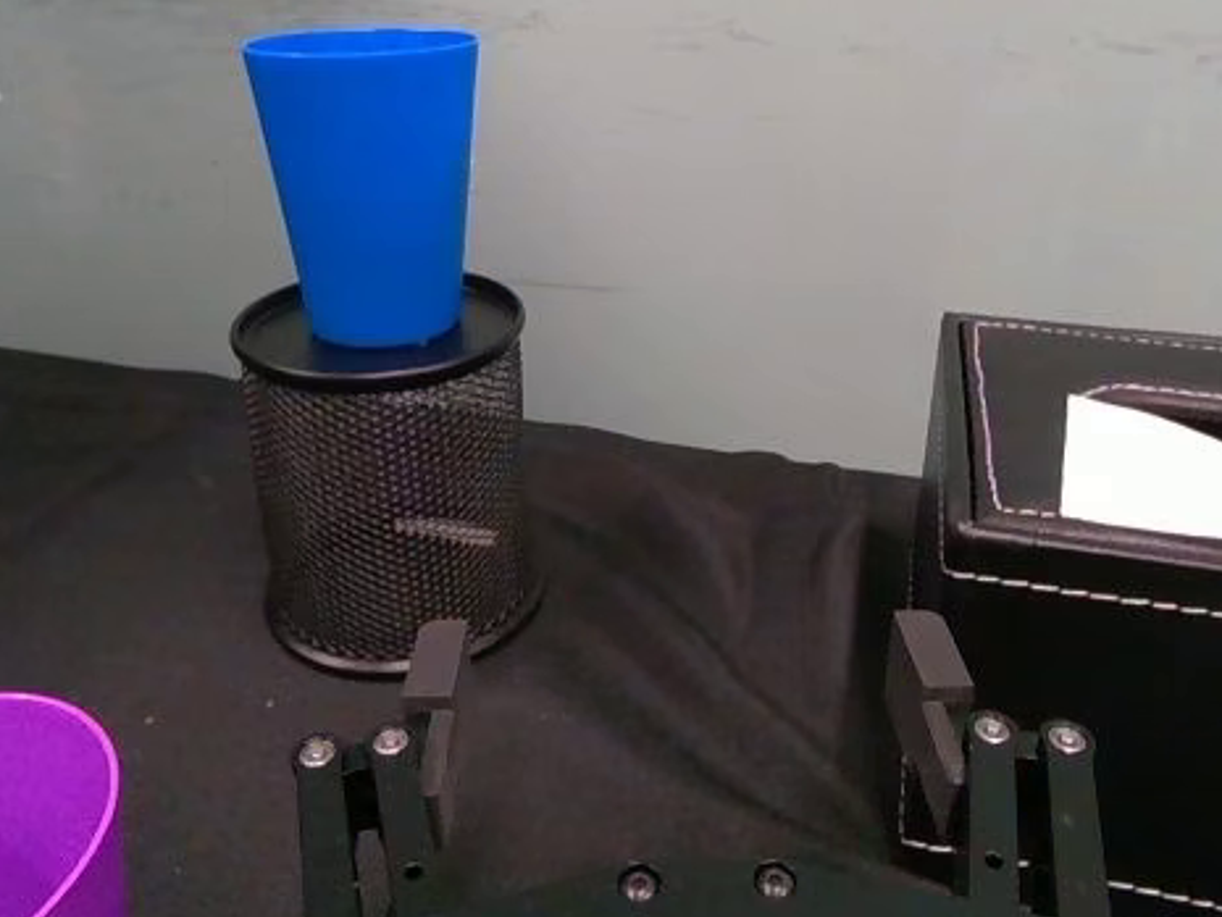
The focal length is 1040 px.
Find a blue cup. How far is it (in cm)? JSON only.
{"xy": [363, 109], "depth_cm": 25.6}
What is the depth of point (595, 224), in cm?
73.0
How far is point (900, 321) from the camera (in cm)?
69.7
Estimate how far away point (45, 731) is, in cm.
17.3
